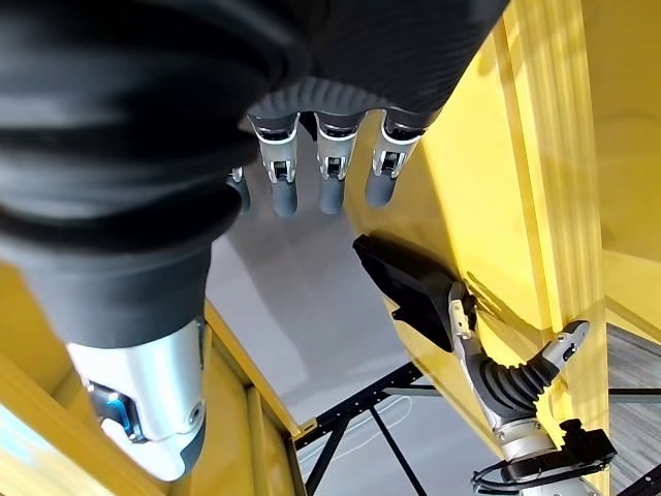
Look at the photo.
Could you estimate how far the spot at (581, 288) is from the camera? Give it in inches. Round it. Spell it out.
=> eleven inches
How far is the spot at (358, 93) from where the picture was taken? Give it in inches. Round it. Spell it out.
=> three inches
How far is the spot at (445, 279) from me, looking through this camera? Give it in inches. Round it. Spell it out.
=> seventeen inches
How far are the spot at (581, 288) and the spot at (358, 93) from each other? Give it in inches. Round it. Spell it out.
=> twelve inches
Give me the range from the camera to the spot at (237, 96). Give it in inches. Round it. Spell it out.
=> two inches
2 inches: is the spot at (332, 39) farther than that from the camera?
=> yes
